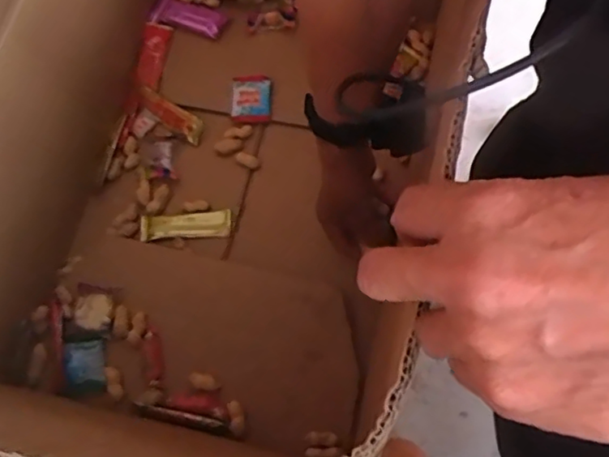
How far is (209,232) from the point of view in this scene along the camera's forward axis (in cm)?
69.7

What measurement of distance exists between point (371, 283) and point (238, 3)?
0.633m

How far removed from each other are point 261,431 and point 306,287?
0.499ft

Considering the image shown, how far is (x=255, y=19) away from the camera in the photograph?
2.492 feet

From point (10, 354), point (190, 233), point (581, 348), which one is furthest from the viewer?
point (190, 233)

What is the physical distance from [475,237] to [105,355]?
53.7 cm

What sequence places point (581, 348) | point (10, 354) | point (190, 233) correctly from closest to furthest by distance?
point (581, 348) → point (10, 354) → point (190, 233)

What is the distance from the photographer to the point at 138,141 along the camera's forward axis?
70.8cm

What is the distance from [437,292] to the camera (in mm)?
193

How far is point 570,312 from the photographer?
171mm

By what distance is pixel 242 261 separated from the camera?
0.667 m

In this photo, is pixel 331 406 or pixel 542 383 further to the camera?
pixel 331 406

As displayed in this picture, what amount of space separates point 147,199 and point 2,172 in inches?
7.26

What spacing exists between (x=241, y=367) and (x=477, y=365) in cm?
45.9

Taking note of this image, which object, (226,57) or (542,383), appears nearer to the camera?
(542,383)

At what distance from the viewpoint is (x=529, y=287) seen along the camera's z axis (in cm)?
17.3

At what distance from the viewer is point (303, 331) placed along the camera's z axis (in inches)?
24.49

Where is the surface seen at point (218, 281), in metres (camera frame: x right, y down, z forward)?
(-0.094, 0.058, 0.658)

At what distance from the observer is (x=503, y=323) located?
17.7 cm

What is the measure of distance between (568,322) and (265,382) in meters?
0.474

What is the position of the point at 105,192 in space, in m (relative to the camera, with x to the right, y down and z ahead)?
(-0.231, -0.042, 0.692)

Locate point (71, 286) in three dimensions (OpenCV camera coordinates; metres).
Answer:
(-0.254, 0.063, 0.651)

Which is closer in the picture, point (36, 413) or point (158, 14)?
point (36, 413)
